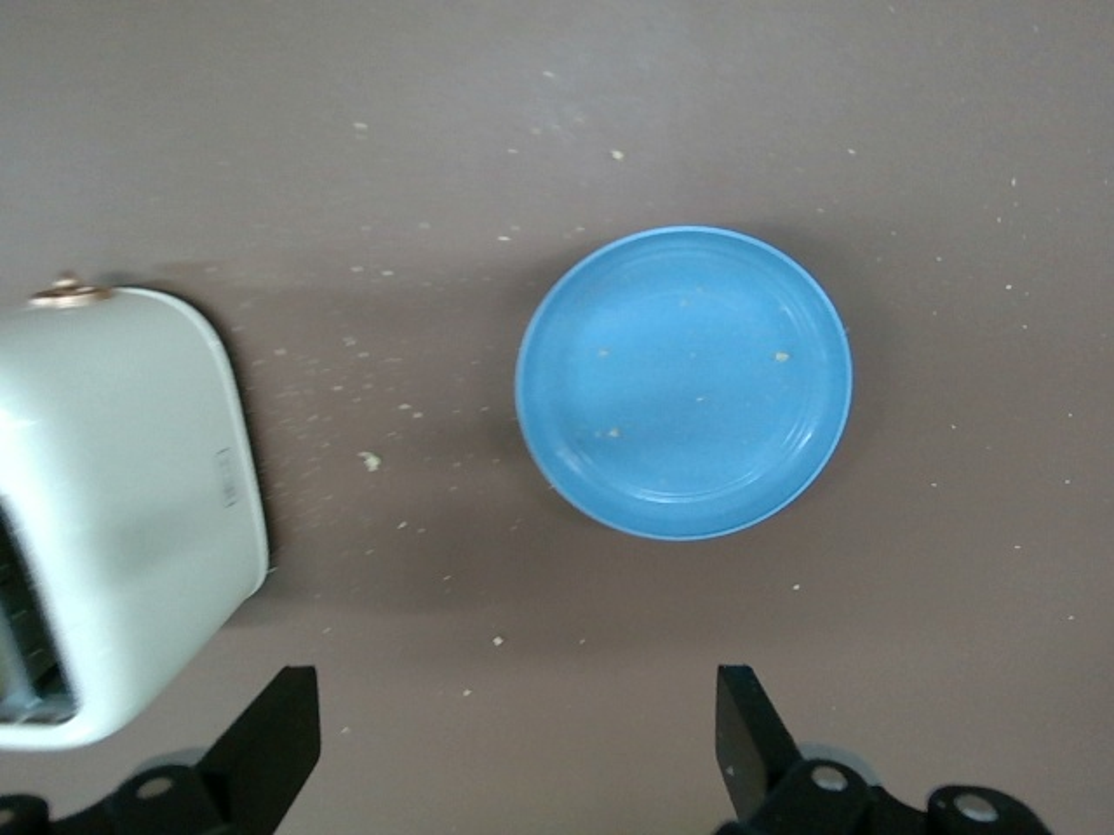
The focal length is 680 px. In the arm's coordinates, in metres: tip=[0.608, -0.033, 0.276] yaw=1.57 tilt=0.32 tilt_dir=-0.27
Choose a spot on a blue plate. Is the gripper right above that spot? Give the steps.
Blue plate: at (683, 378)
Going straight down, the gripper lands at: (583, 354)
Gap right in the picture ≈ 0.062 m
Gap up in the picture ≈ -0.015 m
Picture right, in the arm's axes = (cos(yaw), sin(yaw)) = (cos(1.57), sin(1.57)) = (0.001, 1.000)
Picture up, in the arm's axes = (-sin(yaw), cos(yaw)) = (-1.000, 0.001)
Move = gap right · picture right + gap up · picture up = 0.062 · (0.001, 1.000) + (-0.015) · (-1.000, 0.001) = (0.015, 0.062) m
Target = tip + move = (0.608, -0.033) + (0.015, 0.062) = (0.623, 0.029) m
Length of the move = √(0.015² + 0.062²) = 0.064 m
Lined up (within 0.02 m)? 0.064 ≥ 0.02, so no
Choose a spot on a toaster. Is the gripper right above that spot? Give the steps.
Toaster: at (133, 534)
Going straight down, the gripper lands at: (583, 354)
Gap right in the picture ≈ -0.226 m
Gap up in the picture ≈ -0.060 m
Picture right, in the arm's axes = (cos(yaw), sin(yaw)) = (cos(1.57), sin(1.57)) = (0.001, 1.000)
Picture up, in the arm's axes = (-sin(yaw), cos(yaw)) = (-1.000, 0.001)
Move = gap right · picture right + gap up · picture up = -0.226 · (0.001, 1.000) + (-0.060) · (-1.000, 0.001) = (0.060, -0.226) m
Target = tip + move = (0.608, -0.033) + (0.060, -0.226) = (0.668, -0.259) m
Length of the move = √(0.060² + (-0.226)²) = 0.234 m
Lined up (within 0.02 m)? 0.234 ≥ 0.02, so no
